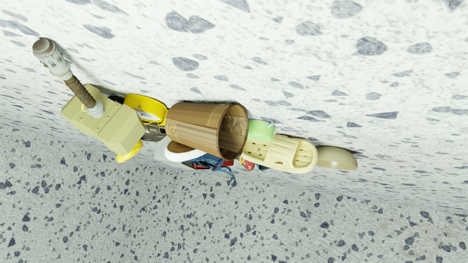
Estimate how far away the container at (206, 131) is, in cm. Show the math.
Edge pixels: (165, 130), (248, 130)
Actual span across the line of sight ≈ 19.8 cm
Apparent span = 248 − 165 = 83 px
Focal length ≈ 340 px
Depth = focal length × actual span ÷ apparent span = 340 × 19.8 ÷ 83 = 81.1 cm
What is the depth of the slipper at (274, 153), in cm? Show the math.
Edge pixels: (244, 145), (317, 161)
Actual span across the line of sight ≈ 22.1 cm
Apparent span = √((317 − 244)² + (161 − 145)²) = 75 px
Depth = focal length × actual span ÷ apparent span = 340 × 22.1 ÷ 75 = 100.2 cm
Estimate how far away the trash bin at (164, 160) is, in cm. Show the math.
Edge pixels: (164, 137), (195, 170)
Actual span across the line of sight ≈ 19.1 cm
Apparent span = √((195 − 164)² + (170 − 137)²) = 45 px
Depth = focal length × actual span ÷ apparent span = 340 × 19.1 ÷ 45 = 144.3 cm
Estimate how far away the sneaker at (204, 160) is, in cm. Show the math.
Edge pixels: (164, 150), (233, 173)
Actual span across the line of sight ≈ 20.3 cm
Apparent span = √((233 − 164)² + (173 − 150)²) = 73 px
Depth = focal length × actual span ÷ apparent span = 340 × 20.3 ÷ 73 = 94.5 cm
